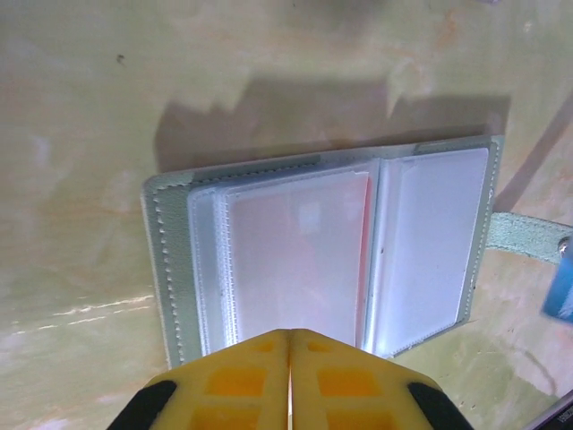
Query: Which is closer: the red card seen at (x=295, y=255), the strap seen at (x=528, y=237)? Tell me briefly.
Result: Looks like the red card.
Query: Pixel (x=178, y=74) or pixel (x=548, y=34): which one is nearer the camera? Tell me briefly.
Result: It's pixel (x=178, y=74).
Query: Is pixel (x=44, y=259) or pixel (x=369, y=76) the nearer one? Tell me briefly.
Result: Pixel (x=44, y=259) is nearer the lens.
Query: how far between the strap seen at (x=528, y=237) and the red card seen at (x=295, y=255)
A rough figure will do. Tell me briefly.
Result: I'd say 14 cm.
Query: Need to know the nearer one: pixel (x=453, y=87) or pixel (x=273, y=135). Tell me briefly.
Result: The nearer one is pixel (x=273, y=135).
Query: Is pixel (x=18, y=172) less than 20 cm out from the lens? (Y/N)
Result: Y
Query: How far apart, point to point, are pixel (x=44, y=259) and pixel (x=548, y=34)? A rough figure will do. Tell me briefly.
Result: Looks like 22 cm.
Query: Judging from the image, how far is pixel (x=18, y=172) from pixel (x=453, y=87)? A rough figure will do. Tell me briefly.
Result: Just about 15 cm.
